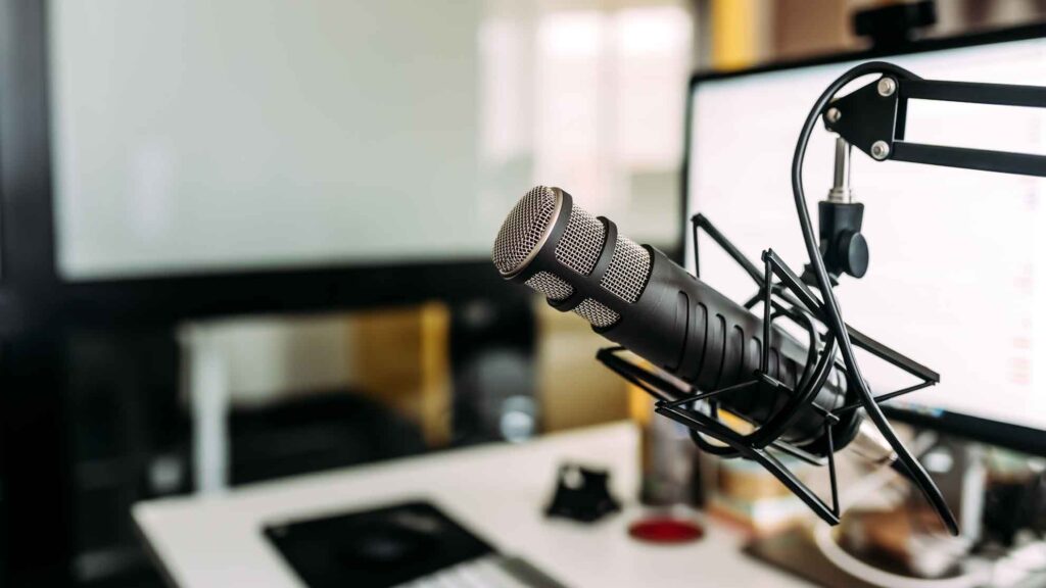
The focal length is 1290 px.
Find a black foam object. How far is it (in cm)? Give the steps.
Location: (581, 495)
Edge pixels: (556, 492), (619, 502)
Size in pixels = √((619 − 556)² + (502 − 492)²) = 64 px
Real size ≈ 5.0 cm
Distance = focal length × real size / size in pixels = 1290 × 5.0 / 64 = 100.8 cm
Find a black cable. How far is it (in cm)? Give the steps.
Location: (829, 296)
Edge pixels: (817, 99), (951, 531)
Size in pixels = √((951 − 817)² + (531 − 99)²) = 452 px
Real size ≈ 21.5 cm
Distance = focal length × real size / size in pixels = 1290 × 21.5 / 452 = 61.4 cm
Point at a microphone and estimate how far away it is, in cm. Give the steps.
Location: (668, 319)
Edge pixels: (509, 214), (895, 456)
Size in pixels = √((895 − 509)² + (456 − 214)²) = 456 px
Real size ≈ 22.8 cm
Distance = focal length × real size / size in pixels = 1290 × 22.8 / 456 = 64.5 cm
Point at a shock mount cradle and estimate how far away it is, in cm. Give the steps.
Location: (813, 378)
Edge pixels: (600, 349), (904, 450)
Size in pixels = √((904 − 600)² + (450 − 349)²) = 320 px
Real size ≈ 16.2 cm
Distance = focal length × real size / size in pixels = 1290 × 16.2 / 320 = 65.3 cm
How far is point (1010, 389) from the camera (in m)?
0.80
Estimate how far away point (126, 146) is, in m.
1.32
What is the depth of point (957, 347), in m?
0.82
